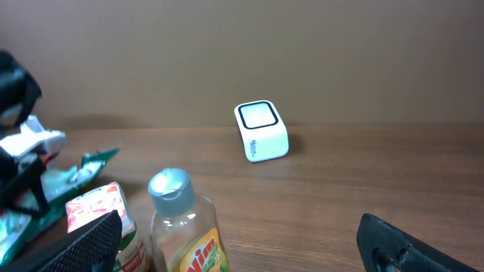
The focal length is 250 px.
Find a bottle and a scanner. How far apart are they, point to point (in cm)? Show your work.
Bottle: at (185, 222), depth ~ 18.4 cm
Scanner: at (262, 130), depth ~ 48.8 cm
Gap in the image plane ~ 11.4 cm
Depth gap = 48.8 - 18.4 = 30.4 cm
Straight-line distance = sqrt(gap in the image plane**2 + depth gap**2) = sqrt(11.4**2 + 30.4**2) = 32.5 cm
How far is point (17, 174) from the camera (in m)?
0.32
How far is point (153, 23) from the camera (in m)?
0.61
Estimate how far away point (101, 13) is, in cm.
63.1
